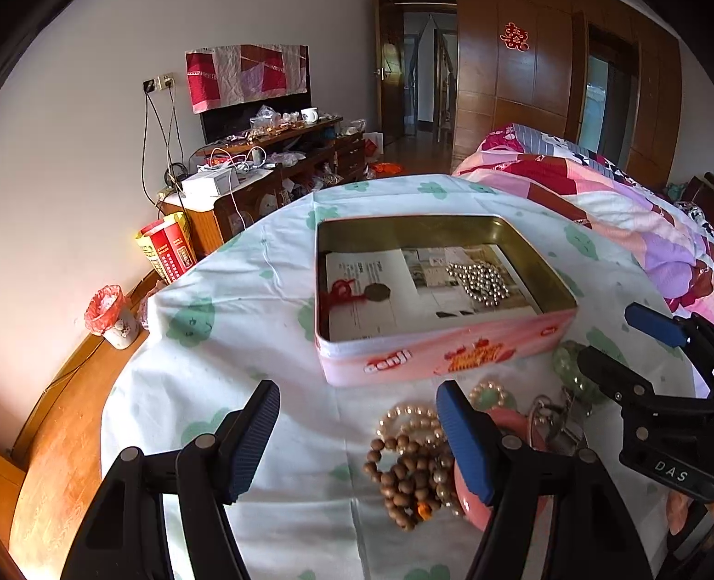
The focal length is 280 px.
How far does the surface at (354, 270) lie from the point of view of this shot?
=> 270 mm
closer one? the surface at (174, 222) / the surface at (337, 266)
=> The surface at (337, 266)
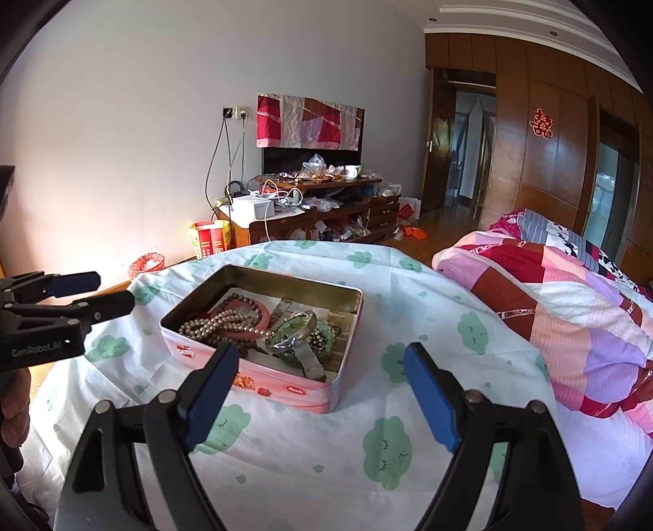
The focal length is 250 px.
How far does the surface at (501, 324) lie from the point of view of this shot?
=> 279 mm
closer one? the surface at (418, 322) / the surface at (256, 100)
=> The surface at (418, 322)
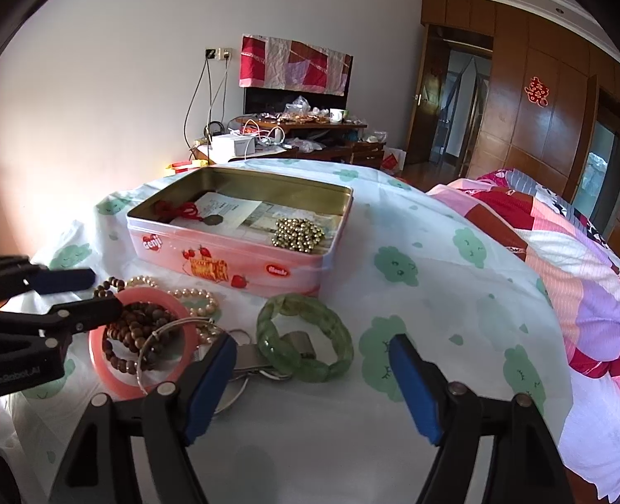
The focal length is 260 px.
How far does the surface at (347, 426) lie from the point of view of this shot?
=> 112 mm
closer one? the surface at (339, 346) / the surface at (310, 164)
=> The surface at (339, 346)
